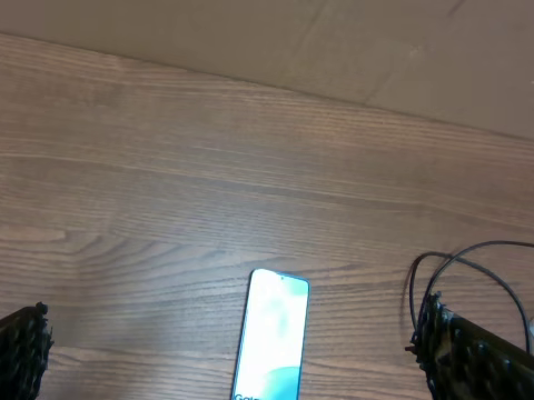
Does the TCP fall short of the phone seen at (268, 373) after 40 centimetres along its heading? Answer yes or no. No
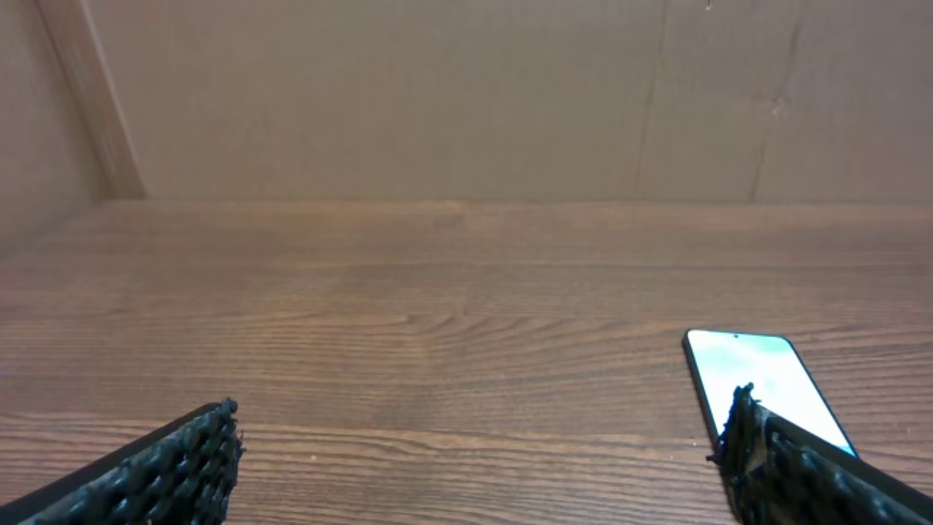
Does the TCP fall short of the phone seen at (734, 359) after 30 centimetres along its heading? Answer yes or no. No
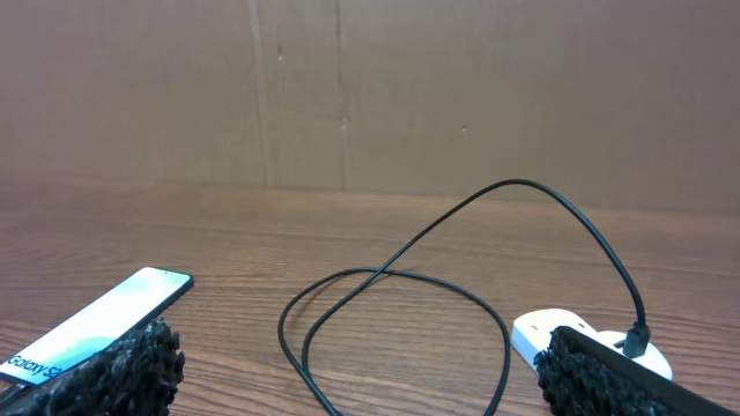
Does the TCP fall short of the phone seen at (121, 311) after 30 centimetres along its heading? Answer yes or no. No
